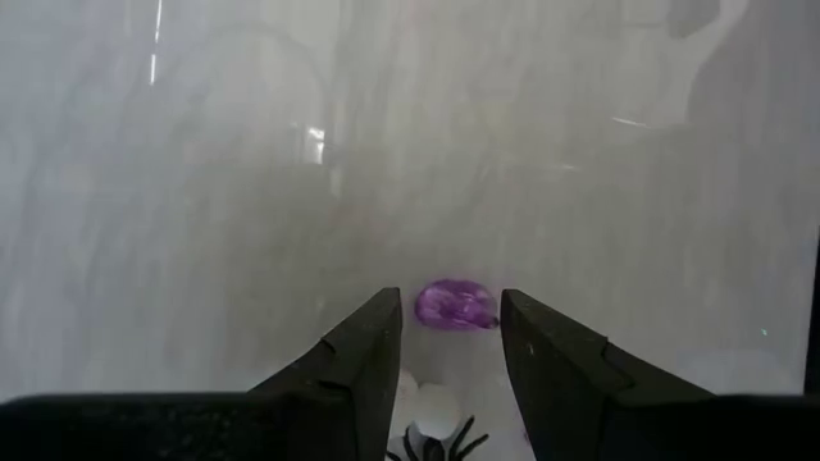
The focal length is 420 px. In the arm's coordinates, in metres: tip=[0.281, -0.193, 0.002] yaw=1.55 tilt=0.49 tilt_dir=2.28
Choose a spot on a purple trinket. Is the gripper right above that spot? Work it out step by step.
Purple trinket: at (456, 305)
Where the gripper would land: (451, 307)
Error right in the image ≈ 0.001 m
Error up in the image ≈ 0.001 m
Image right, in the arm's axes = (cos(yaw), sin(yaw)) = (cos(1.55), sin(1.55)) = (0.021, 1.000)
Image up, in the arm's axes = (-sin(yaw), cos(yaw)) = (-1.000, 0.021)
Move = error right × image right + error up × image up = 0.001 × (0.021, 1.000) + 0.001 × (-1.000, 0.021) = (-0.001, 0.001) m
Goal = tip + move = (0.281, -0.193) + (-0.001, 0.001) = (0.280, -0.192) m
Distance to move = √((-0.001)² + 0.001²) = 0.001 m
Lined up (within 0.02 m)? 0.001 < 0.02, so yes
